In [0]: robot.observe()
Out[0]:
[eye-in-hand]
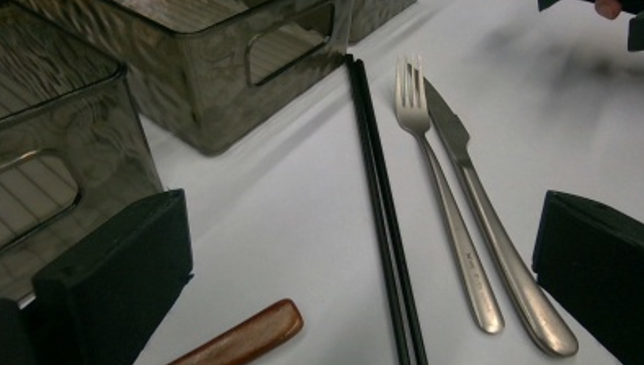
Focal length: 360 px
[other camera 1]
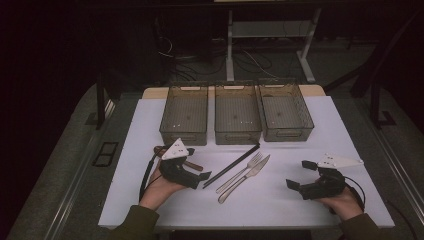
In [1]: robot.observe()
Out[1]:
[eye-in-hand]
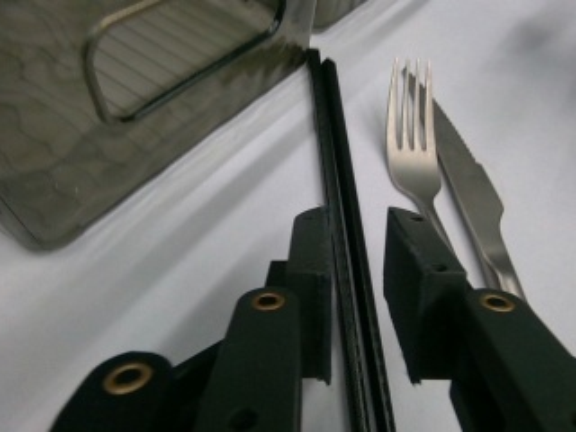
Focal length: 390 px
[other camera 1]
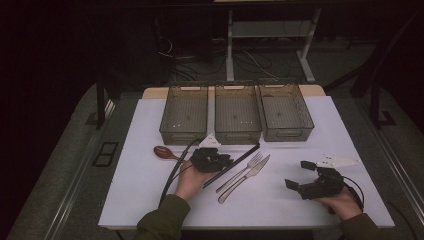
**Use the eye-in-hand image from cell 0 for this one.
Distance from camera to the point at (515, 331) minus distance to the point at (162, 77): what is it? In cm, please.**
-2.6cm

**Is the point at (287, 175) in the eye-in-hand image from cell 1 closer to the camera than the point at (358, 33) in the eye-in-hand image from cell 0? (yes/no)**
yes

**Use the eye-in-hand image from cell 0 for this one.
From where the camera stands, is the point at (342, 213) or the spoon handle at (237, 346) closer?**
the spoon handle at (237, 346)

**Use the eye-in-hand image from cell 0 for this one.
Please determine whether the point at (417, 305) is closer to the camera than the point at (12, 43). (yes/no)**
yes

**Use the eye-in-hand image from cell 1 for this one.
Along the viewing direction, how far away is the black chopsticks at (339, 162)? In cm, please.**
15.9cm

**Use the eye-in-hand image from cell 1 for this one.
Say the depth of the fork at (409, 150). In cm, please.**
16.9cm

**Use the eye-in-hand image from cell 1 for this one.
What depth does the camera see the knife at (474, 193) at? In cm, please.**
15.8cm

